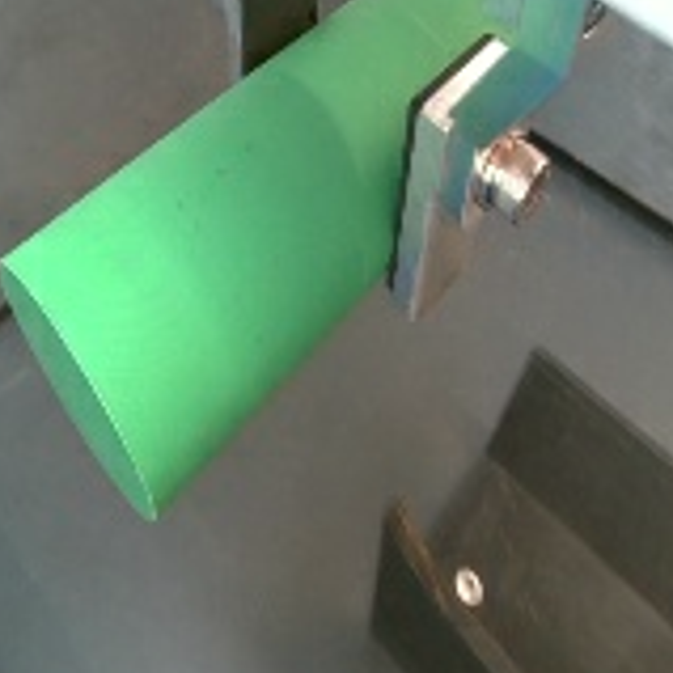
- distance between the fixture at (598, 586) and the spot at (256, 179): 0.206 meters
